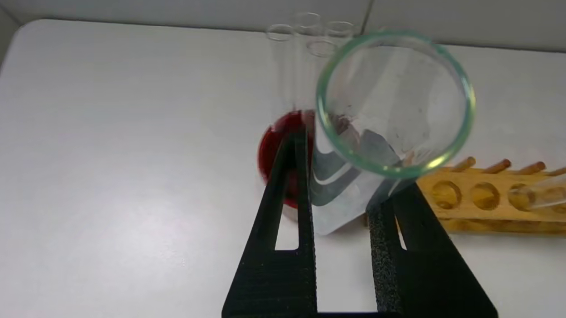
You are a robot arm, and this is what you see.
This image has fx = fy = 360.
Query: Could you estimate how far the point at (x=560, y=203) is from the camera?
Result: 0.264 m or so.
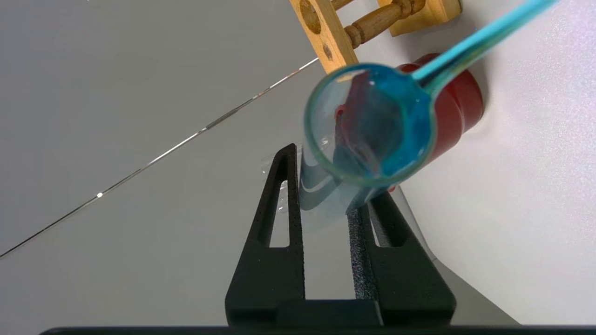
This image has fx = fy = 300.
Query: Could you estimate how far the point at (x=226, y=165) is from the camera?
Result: 0.404 m or so.
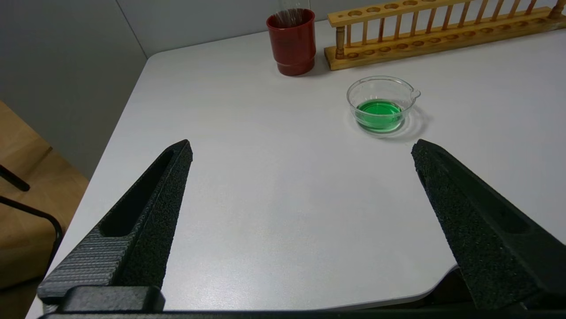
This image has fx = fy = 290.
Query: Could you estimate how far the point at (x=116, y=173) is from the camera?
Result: 0.413 m or so.
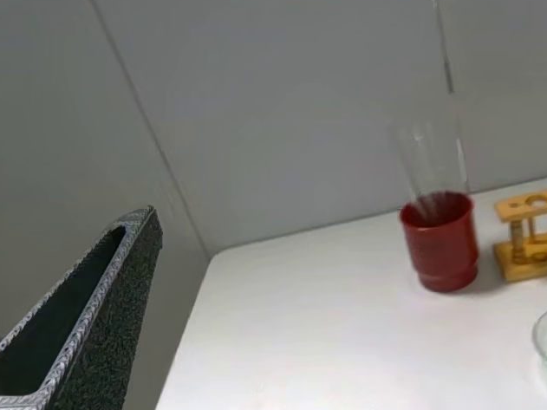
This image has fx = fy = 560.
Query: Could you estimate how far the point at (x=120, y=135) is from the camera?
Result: 0.803 m or so.
